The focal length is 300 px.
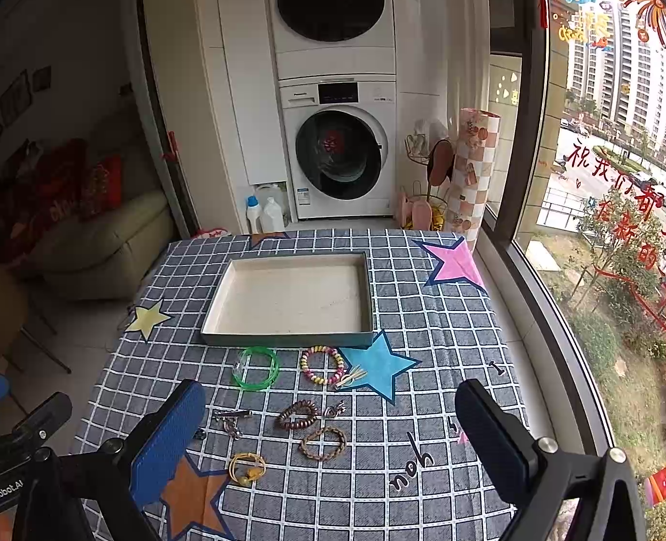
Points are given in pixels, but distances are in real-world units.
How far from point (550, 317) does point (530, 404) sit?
34.2 cm

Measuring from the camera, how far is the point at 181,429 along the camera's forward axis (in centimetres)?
8.4

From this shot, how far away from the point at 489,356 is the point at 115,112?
222.5 cm

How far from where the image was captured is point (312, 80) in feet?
4.141

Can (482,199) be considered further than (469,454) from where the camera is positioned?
Yes

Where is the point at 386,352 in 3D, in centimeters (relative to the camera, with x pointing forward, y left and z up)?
(45.2, -8.4, -12.9)

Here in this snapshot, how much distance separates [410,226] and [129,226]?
1.446m

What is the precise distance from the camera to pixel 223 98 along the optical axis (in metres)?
1.204

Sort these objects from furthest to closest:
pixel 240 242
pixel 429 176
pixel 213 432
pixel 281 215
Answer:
pixel 281 215 > pixel 429 176 > pixel 240 242 > pixel 213 432

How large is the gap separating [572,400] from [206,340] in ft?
3.577

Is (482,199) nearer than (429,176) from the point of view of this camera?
Yes

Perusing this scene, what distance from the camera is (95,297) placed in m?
1.232

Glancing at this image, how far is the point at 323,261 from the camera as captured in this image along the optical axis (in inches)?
24.19

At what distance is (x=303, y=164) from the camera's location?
154.7cm

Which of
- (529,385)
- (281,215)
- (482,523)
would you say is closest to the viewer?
(482,523)

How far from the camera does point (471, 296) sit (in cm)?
53.2

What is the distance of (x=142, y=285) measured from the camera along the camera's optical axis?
1.410 m

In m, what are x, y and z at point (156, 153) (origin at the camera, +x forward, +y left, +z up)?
(1.207, 0.862, 0.602)

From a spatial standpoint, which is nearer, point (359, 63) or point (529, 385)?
point (529, 385)

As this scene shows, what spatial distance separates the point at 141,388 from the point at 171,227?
1313 millimetres

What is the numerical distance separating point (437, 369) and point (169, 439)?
0.416m

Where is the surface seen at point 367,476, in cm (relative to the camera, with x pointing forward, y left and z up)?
(30.4, -4.4, -25.5)

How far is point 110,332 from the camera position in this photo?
121.7 cm
